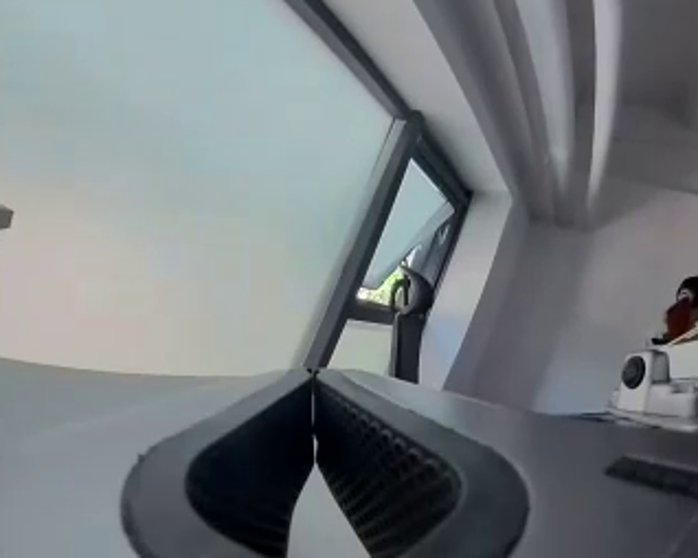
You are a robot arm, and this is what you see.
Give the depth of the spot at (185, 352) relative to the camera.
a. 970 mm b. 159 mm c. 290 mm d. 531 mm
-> a
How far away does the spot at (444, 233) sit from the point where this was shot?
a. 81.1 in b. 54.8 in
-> a
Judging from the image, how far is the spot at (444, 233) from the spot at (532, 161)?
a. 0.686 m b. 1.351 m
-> a
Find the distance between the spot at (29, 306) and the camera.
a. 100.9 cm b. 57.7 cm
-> b
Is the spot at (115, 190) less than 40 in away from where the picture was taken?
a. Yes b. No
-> a
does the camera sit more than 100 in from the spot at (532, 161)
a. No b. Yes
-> a
